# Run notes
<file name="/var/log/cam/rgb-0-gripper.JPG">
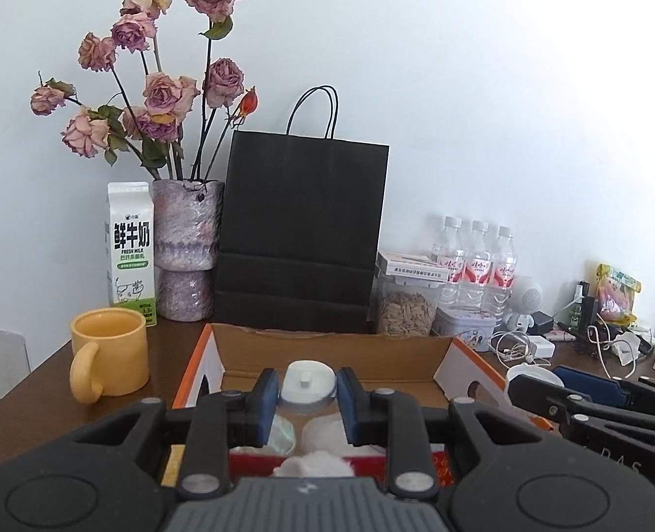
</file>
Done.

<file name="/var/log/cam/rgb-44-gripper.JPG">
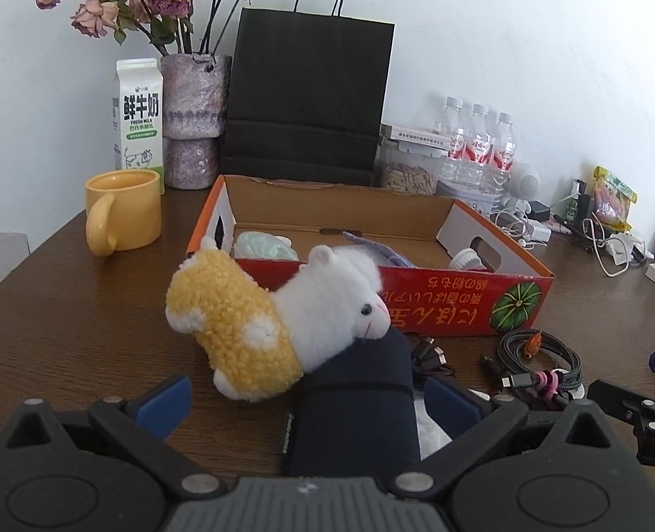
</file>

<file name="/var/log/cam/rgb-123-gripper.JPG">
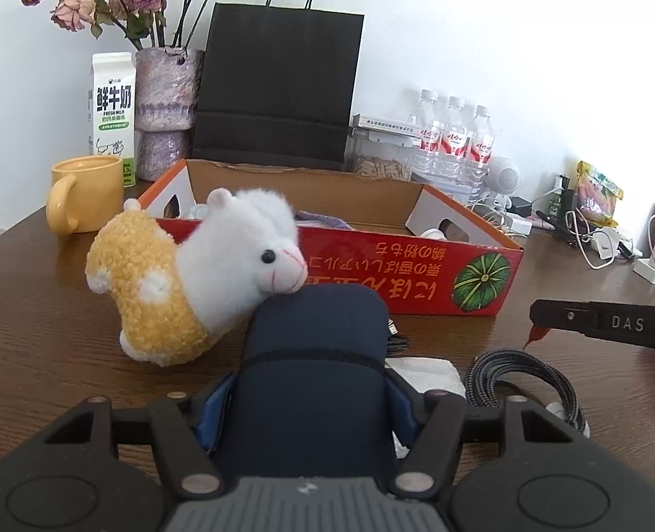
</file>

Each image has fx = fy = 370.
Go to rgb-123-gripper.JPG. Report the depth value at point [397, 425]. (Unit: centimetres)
11.2
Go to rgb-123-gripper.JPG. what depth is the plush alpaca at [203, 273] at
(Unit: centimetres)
17.6
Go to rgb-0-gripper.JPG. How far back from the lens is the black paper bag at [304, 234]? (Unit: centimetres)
57.9
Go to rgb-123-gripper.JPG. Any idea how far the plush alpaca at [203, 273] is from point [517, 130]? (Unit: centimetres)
79.8
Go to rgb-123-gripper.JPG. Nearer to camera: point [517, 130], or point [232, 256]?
point [232, 256]
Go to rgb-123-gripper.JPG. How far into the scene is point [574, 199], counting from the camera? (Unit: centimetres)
73.0
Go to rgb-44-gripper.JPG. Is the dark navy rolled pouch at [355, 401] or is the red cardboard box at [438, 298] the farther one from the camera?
red cardboard box
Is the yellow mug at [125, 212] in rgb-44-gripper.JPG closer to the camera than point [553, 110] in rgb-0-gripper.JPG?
Yes.
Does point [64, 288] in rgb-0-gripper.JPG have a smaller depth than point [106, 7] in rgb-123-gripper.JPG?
No.
